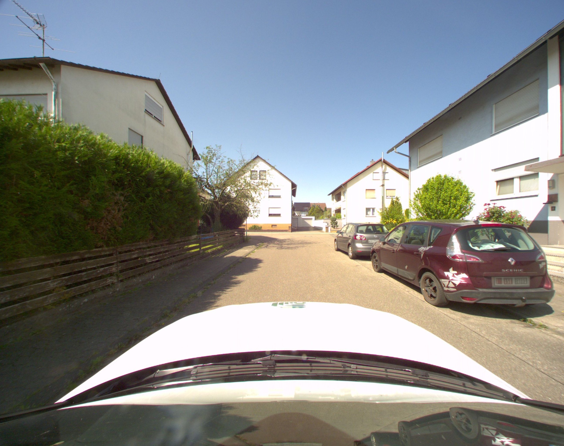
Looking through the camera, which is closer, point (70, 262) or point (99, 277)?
point (70, 262)

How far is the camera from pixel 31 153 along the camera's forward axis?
2931 mm

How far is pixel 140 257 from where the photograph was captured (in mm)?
5740

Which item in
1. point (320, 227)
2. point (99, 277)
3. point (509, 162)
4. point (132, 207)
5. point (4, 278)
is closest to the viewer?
point (4, 278)

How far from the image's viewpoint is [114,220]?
437 cm

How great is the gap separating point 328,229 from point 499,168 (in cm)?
2135

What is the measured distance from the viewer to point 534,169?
6.60 m

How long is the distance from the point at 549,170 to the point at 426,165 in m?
7.65

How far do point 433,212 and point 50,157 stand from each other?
10.4 meters

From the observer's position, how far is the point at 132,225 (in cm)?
486

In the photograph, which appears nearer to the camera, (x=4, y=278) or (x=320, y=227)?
(x=4, y=278)

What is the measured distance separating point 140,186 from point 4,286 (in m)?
2.84

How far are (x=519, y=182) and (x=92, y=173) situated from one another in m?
13.5

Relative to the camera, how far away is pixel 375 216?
3125cm

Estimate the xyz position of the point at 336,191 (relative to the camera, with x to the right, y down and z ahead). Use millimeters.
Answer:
(9534, -5576, 40023)

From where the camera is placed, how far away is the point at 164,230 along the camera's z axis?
235 inches

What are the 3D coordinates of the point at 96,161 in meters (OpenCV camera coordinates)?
(-3.40, -1.06, 3.79)

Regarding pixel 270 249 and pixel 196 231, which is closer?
pixel 196 231

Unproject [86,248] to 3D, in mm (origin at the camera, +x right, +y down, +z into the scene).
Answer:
(-3520, 460, 3722)

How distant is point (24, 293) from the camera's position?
296cm

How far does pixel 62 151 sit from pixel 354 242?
8.53 metres

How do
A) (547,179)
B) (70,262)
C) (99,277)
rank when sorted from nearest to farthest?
(70,262), (99,277), (547,179)

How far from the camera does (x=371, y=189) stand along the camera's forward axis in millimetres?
31346
